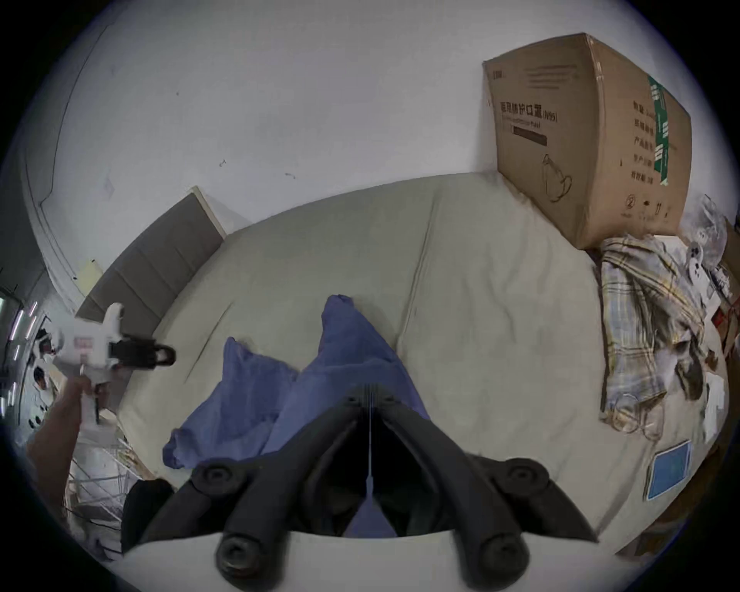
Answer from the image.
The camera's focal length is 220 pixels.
- Can you tell how far the surface at (385, 289) is from the camera in mm?
= 419
- If I'm looking through this camera, how far away is the surface at (505, 298) in mm?
= 326
- How far back from the lens is the surface at (426, 219) in mm?
= 566
